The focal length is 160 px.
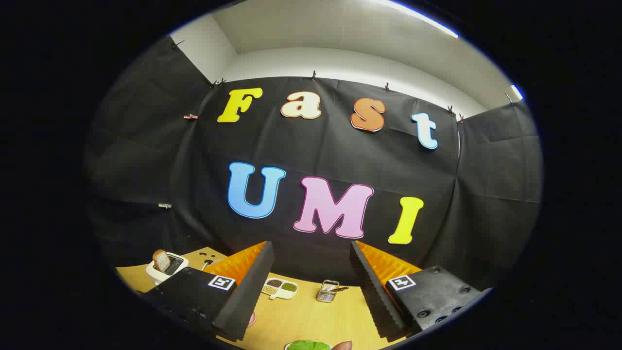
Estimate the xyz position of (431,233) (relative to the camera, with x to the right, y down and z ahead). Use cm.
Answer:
(64.5, 33.5, 67.4)

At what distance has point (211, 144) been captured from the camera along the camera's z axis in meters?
0.847

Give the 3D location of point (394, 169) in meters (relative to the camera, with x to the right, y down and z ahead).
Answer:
(0.392, -0.066, 0.728)

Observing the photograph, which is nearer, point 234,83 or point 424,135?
point 424,135

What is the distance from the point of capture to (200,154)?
33.40 inches

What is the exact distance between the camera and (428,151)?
72.1 centimetres

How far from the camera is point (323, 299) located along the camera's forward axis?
0.479 m

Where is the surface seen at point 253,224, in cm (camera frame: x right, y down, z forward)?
(-32.2, 25.8, 75.6)

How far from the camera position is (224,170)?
0.812 m

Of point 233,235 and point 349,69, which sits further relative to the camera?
point 349,69

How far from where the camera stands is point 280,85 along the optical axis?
33.66 inches

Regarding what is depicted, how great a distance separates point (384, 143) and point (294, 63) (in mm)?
1044

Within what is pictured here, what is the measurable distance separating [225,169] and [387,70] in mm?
1441

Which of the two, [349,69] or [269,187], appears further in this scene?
[349,69]

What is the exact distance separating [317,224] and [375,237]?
0.985ft

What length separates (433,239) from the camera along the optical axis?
66.8 centimetres

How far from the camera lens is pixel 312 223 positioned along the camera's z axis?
2.379 ft

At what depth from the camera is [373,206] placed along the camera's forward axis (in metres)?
0.718

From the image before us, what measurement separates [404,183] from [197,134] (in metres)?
1.380

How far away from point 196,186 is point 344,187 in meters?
0.920

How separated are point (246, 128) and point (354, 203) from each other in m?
0.771
